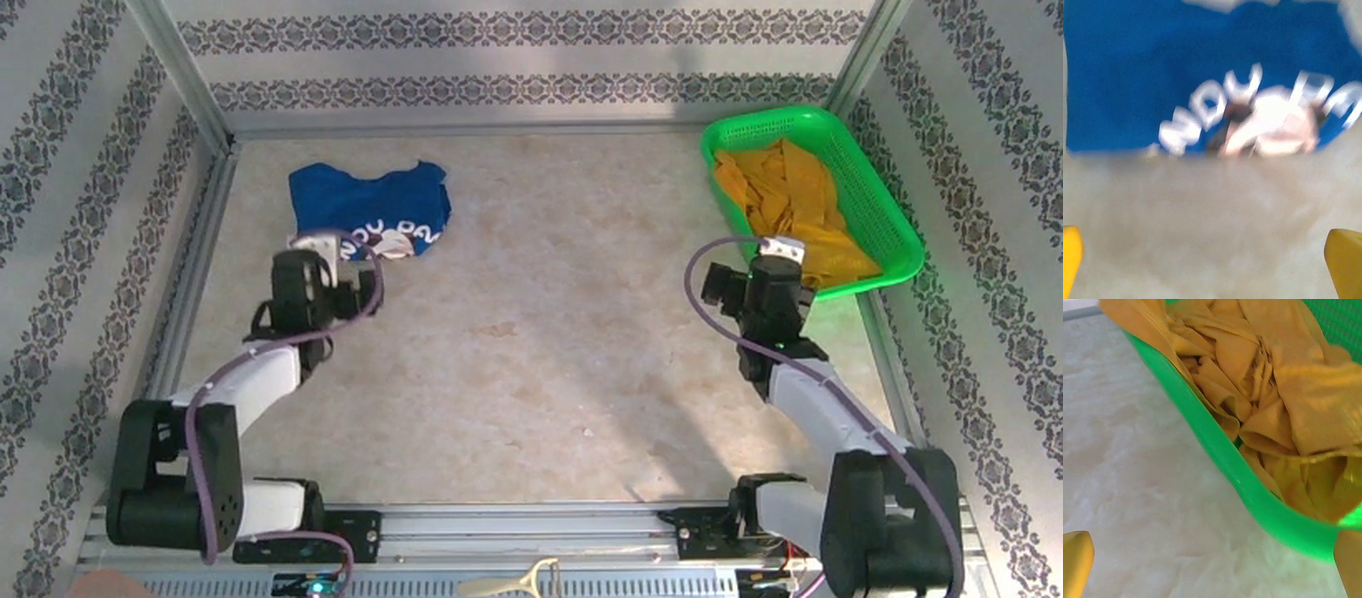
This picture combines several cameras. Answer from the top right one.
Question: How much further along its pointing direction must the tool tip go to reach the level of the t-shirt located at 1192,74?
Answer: 13.2 cm

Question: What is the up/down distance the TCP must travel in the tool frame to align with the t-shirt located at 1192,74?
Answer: up: 4.1 cm

